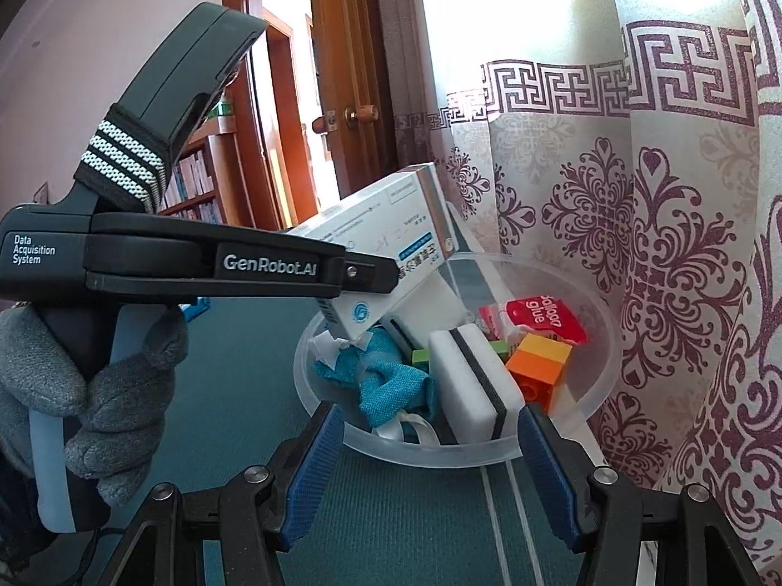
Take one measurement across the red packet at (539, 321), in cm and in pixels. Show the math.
True span ~ 7.1 cm
Edge pixels: (483, 323), (578, 320)
Span in the image = sqrt((578 - 483)**2 + (323 - 320)**2) = 95 px
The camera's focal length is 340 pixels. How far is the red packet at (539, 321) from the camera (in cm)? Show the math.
Distance from the camera = focal length * true span / span in the image = 340 * 7.1 / 95 = 25.4 cm
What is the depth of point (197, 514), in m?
0.061
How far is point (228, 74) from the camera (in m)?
0.073
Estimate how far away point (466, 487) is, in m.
0.165
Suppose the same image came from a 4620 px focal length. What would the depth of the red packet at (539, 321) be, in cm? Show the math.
Distance from the camera = focal length * true span / span in the image = 4620 * 7.1 / 95 = 345.3 cm
